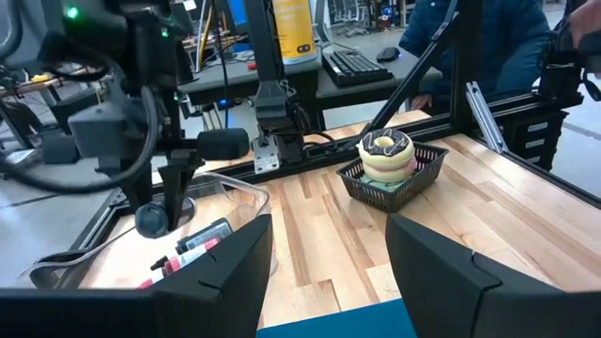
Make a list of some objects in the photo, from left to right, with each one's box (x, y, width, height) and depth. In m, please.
1. yellow wipes canister: [272, 0, 44, 65], 0.783 m
2. black keyboard: [322, 50, 71, 37], 0.910 m
3. black plastic basket: [337, 143, 112, 70], 0.514 m
4. donut plush toy: [357, 129, 60, 54], 0.443 m
5. black computer mouse: [377, 47, 23, 16], 1.042 m

